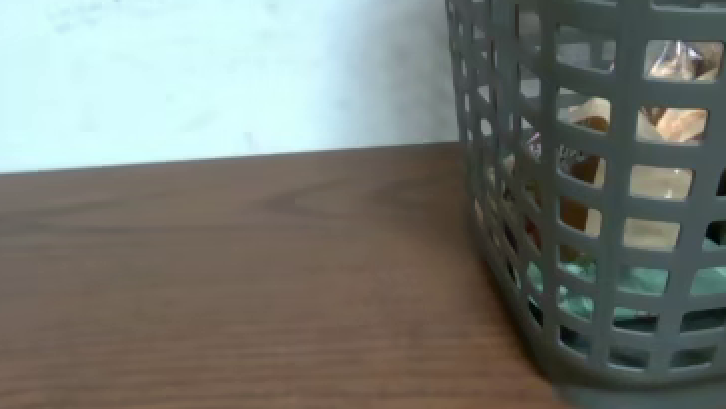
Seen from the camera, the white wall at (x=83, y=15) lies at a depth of 56.1 cm.
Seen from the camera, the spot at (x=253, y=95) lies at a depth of 59.9 cm.
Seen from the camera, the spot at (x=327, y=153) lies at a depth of 61.9 cm.
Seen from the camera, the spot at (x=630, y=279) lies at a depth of 28.4 cm.
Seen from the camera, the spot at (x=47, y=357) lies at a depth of 38.5 cm.
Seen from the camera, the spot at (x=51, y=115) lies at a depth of 59.9 cm.
